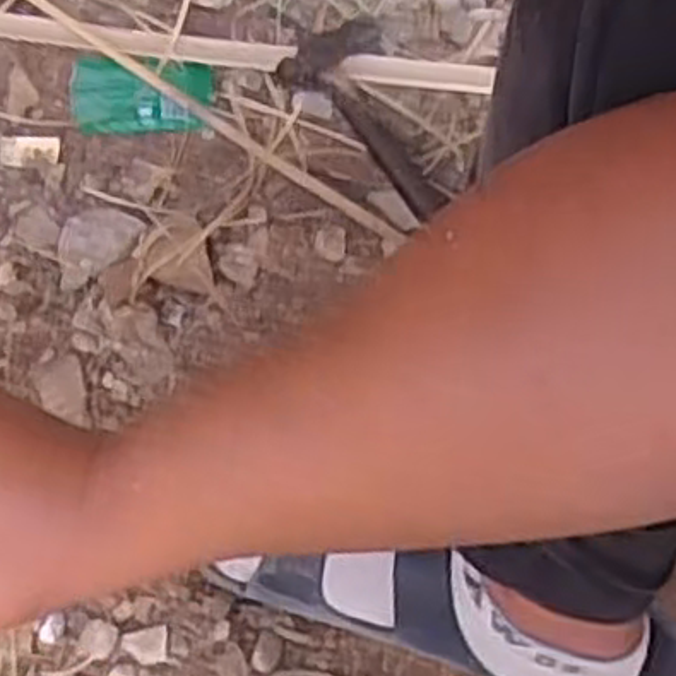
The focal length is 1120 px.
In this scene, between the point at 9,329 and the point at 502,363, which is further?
the point at 9,329

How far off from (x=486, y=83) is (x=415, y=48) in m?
0.055

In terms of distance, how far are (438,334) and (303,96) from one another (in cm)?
48.3

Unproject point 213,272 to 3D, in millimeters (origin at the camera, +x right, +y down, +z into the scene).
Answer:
(-80, -42, 722)

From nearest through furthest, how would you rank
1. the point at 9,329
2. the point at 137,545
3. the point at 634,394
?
the point at 634,394, the point at 137,545, the point at 9,329

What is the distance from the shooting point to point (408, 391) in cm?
32.0

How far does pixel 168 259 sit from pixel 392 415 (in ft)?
1.344

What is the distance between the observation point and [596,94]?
0.333 meters

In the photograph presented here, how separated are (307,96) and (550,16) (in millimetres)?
422

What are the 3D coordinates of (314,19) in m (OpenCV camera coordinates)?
(-0.016, -0.230, 0.797)

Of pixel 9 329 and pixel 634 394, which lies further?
pixel 9 329

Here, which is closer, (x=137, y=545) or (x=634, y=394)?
(x=634, y=394)

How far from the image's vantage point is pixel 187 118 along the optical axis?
753 mm

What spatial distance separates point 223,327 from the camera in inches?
28.15

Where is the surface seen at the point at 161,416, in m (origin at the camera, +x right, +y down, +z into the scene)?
(-0.055, 0.024, 0.352)

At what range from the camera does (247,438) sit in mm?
342

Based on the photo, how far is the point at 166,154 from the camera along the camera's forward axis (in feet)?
2.462

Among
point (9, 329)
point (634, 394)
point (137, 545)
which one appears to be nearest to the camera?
point (634, 394)

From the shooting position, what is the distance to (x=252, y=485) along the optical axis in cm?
34.3

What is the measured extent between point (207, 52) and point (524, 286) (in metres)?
0.520

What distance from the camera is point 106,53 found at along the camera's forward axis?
2.487 feet

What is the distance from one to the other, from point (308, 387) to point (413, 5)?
20.65 inches

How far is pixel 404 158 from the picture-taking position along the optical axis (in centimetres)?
76.3
